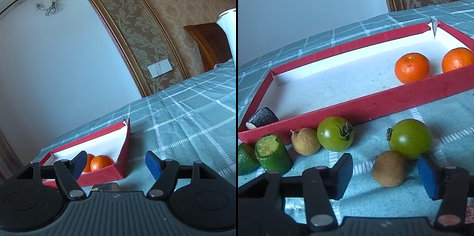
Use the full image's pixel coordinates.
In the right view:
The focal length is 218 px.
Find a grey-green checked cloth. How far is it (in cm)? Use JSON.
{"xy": [465, 122], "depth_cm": 19.9}
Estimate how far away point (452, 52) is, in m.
0.24
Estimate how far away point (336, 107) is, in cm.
20.8
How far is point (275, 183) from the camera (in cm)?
8.1
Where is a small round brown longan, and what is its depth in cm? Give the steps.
Position in the image: (389, 168)
Endpoints: (374, 163), (406, 174)
Apparent size = √((406 − 374)² + (174 − 163)²) = 34 px
True size ≈ 2.5 cm
Distance from the camera = focal length × true size ÷ apparent size = 218 × 2.5 ÷ 34 = 16.0 cm
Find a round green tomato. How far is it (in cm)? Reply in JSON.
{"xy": [410, 138], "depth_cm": 16.3}
